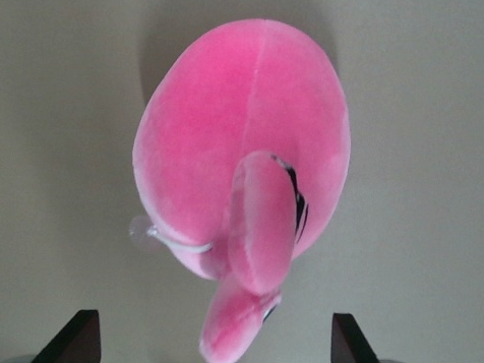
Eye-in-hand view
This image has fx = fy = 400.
**Question:** how much sideways and how much vertical for the gripper to target the pink toy at (243, 142)
**Answer:** Right by 1.1 centimeters, up by 8.2 centimeters

**Question:** Given the gripper's current pointing direction, how far ahead of the fingertips is the pink toy at (243, 142)?
**Answer:** About 4.4 centimeters

